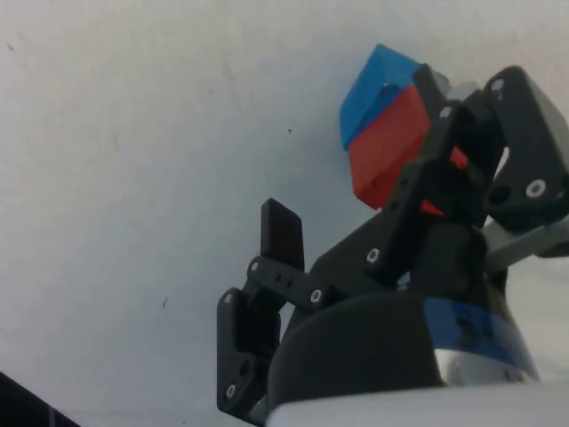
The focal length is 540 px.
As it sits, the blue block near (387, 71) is 52 mm tall.
